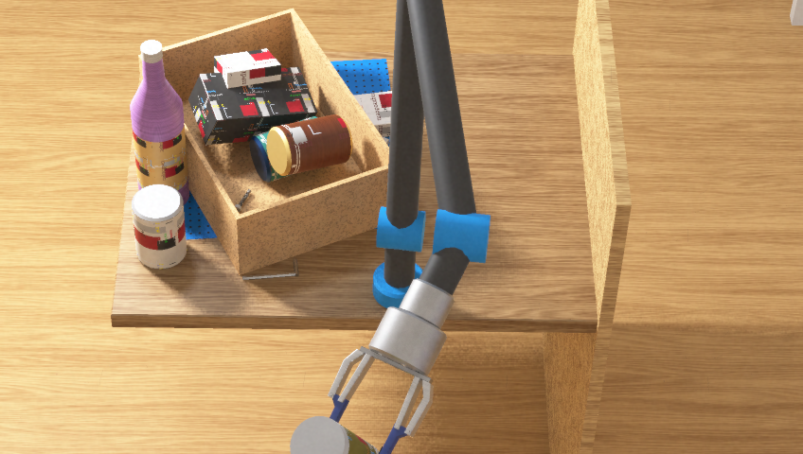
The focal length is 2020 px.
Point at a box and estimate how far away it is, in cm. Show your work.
Pixel: (248, 68)
Edge pixels: (218, 72), (279, 63)
Span in the image = sqrt((279 - 218)**2 + (72 - 63)**2) = 62 px
Actual span ~ 9.4 cm
Depth = focal length * actual span / span in the image = 2020 * 9.4 / 62 = 306.3 cm
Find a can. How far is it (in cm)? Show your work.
Pixel: (159, 226)
Edge pixels: (155, 184), (162, 268)
Span in the image = sqrt((162 - 155)**2 + (268 - 184)**2) = 84 px
Actual span ~ 12.5 cm
Depth = focal length * actual span / span in the image = 2020 * 12.5 / 84 = 300.6 cm
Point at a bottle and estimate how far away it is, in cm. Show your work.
Pixel: (158, 127)
Edge pixels: (131, 125), (182, 120)
Span in the image = sqrt((182 - 131)**2 + (125 - 120)**2) = 51 px
Actual span ~ 7.4 cm
Depth = focal length * actual span / span in the image = 2020 * 7.4 / 51 = 293.1 cm
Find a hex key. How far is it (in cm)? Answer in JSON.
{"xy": [276, 274], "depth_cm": 295.1}
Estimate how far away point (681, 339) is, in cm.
378.9
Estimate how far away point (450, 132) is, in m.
2.431
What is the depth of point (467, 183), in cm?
240.9
